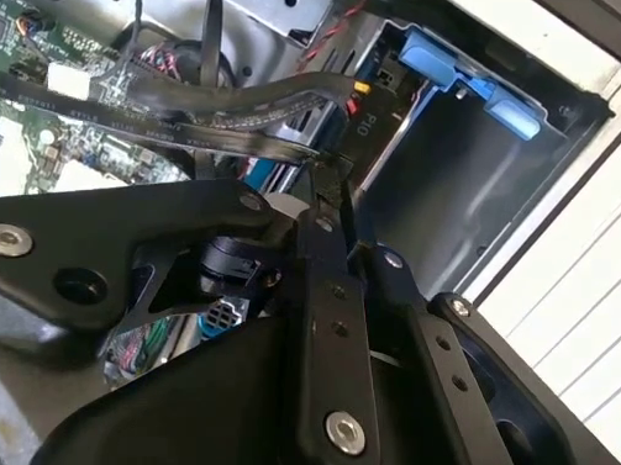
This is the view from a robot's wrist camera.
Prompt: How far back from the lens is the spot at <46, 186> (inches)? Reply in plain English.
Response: Measured from the camera, the spot at <46, 186> is 12.0 in away.

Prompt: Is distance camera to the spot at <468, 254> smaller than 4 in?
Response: Nope

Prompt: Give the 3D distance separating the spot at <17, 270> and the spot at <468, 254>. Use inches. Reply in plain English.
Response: Measured in 3D, the distance from the spot at <17, 270> to the spot at <468, 254> is 5.7 in.

